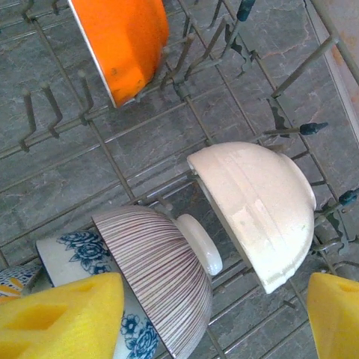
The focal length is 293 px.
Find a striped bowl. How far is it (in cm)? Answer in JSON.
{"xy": [161, 262], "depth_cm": 15.9}
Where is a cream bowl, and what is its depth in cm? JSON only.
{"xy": [261, 210], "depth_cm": 17.0}
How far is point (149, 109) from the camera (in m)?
0.308
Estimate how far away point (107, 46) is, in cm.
17.1
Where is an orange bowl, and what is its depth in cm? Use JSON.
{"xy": [123, 38], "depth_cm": 17.7}
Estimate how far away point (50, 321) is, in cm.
7.1
